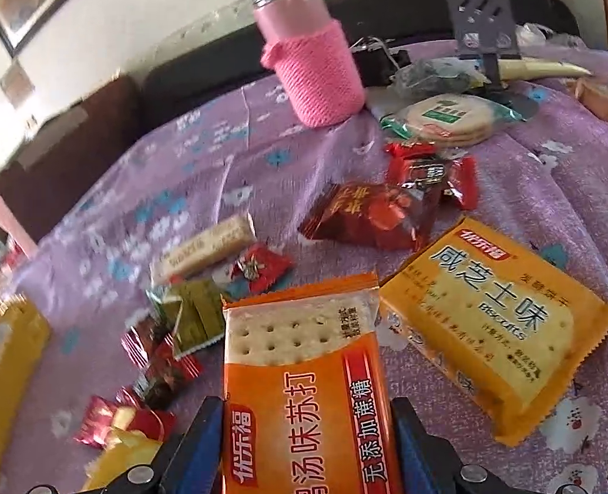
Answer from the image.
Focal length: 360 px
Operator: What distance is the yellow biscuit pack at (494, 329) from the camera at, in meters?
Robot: about 0.105 m
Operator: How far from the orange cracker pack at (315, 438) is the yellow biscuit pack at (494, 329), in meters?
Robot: about 0.067 m
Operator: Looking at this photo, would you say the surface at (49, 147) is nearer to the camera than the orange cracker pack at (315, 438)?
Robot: nope
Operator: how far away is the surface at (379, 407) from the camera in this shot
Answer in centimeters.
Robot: about 9.5 cm
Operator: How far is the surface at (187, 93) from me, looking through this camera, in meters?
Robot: about 1.270 m
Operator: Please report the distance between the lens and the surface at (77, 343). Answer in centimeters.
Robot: about 21.5 cm
